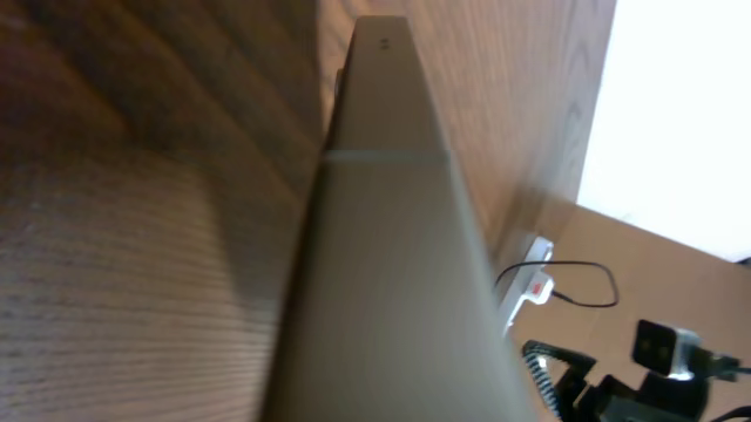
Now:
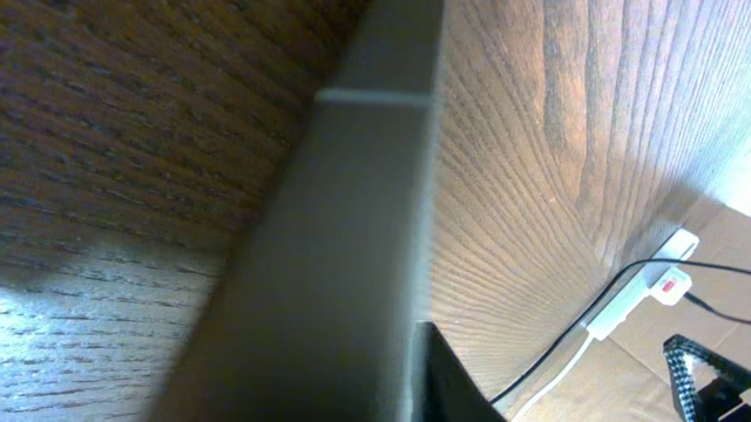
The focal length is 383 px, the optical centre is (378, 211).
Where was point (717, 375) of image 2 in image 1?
[567, 366]
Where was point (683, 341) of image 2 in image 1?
[534, 345]
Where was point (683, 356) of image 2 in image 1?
[537, 358]
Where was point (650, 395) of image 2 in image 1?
hidden
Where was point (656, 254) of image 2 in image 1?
[525, 259]
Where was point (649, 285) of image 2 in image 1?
[522, 290]
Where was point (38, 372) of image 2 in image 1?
out of view
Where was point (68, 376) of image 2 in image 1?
out of view
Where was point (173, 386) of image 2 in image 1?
out of view
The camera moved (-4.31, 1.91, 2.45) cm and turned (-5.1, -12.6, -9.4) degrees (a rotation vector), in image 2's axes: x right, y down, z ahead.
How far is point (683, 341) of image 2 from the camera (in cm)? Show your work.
Same point in image 1: (534, 345)
Lens distortion: small
With the camera's turn undone = (534, 345) rotated by (5.1, 12.6, 9.4) degrees = (611, 354)
Shift in x = 611 - 683 = -72 px
Pixels from centre = 611 - 378 = 233 px
Depth = (focal length * move right - pixels from centre * move ahead) / shift = (383 * (-4.31) - 233 * 2.45) / (-72) = (-1650.73 - 570.85) / (-72) = -2221.58 / (-72) = 30.9 cm
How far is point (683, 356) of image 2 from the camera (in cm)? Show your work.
Same point in image 1: (537, 358)
Lens distortion: small
With the camera's turn undone = (537, 358) rotated by (5.1, 12.6, 9.4) degrees = (612, 368)
Shift in x = 612 - 683 = -71 px
Pixels from centre = 612 - 378 = 234 px
Depth = (focal length * move right - pixels from centre * move ahead) / shift = (383 * (-4.31) - 234 * 2.45) / (-71) = (-1650.73 - 573.3) / (-71) = -2224.03 / (-71) = 31.3 cm
